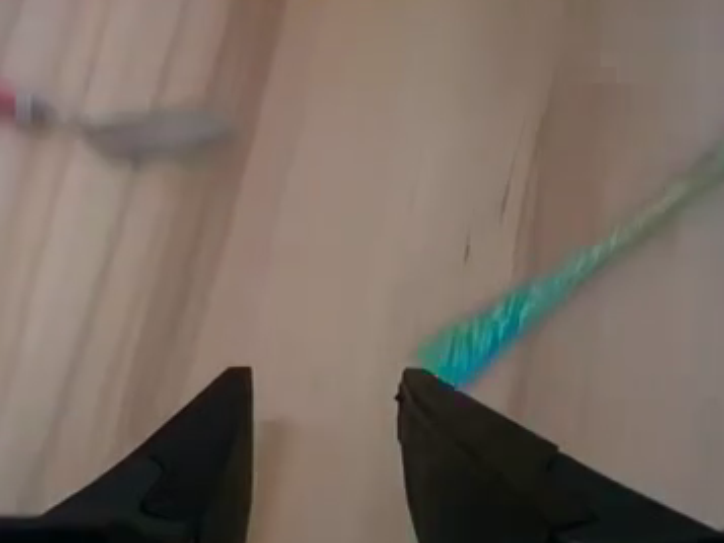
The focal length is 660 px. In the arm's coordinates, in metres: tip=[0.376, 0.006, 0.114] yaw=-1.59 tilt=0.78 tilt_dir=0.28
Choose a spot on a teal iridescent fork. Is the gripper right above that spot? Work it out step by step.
Teal iridescent fork: at (641, 225)
Where the gripper would land: (415, 480)
Offset right in the picture ≈ 0.082 m
Offset up in the picture ≈ 0.080 m
Picture right, in the arm's axes = (cos(yaw), sin(yaw)) = (cos(-1.59), sin(-1.59)) = (-0.019, -1.000)
Picture up, in the arm's axes = (-sin(yaw), cos(yaw)) = (1.000, -0.019)
Move = offset right × picture right + offset up × picture up = 0.082 × (-0.019, -1.000) + 0.080 × (1.000, -0.019) = (0.078, -0.084) m
Target = tip + move = (0.376, 0.006) + (0.078, -0.084) = (0.454, -0.078) m
Distance to move = √(0.078² + (-0.084)²) = 0.115 m
Lined up (within 0.02 m)? 0.115 ≥ 0.02, so no
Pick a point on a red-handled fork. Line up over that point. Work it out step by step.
Red-handled fork: at (33, 108)
Where the gripper would land: (415, 480)
Offset right in the picture ≈ -0.157 m
Offset up in the picture ≈ 0.169 m
Picture right, in the arm's axes = (cos(yaw), sin(yaw)) = (cos(-1.59), sin(-1.59)) = (-0.019, -1.000)
Picture up, in the arm's axes = (-sin(yaw), cos(yaw)) = (1.000, -0.019)
Move = offset right × picture right + offset up × picture up = -0.157 × (-0.019, -1.000) + 0.169 × (1.000, -0.019) = (0.172, 0.154) m
Target = tip + move = (0.376, 0.006) + (0.172, 0.154) = (0.548, 0.160) m
Distance to move = √(0.172² + 0.154²) = 0.231 m
Already lined up (within 0.02 m)? 0.231 ≥ 0.02, so no
